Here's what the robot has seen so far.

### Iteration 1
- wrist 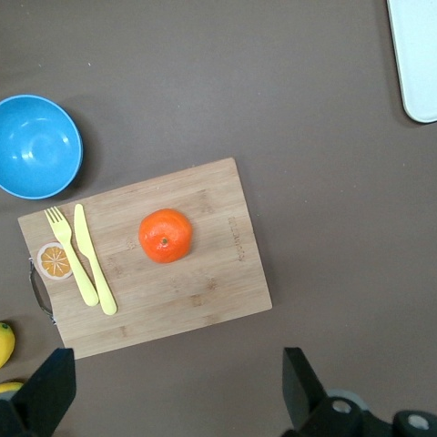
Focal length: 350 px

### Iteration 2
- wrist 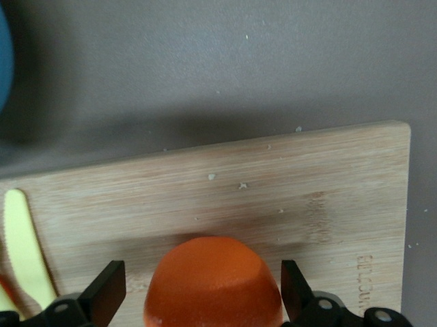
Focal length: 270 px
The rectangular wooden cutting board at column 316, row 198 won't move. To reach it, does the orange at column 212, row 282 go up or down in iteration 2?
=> up
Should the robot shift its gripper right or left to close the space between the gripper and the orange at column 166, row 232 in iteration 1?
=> left
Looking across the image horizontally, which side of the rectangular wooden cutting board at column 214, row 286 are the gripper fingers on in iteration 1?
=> left
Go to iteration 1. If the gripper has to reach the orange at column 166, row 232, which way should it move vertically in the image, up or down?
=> up
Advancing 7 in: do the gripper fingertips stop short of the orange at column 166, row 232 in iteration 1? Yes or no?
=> Yes
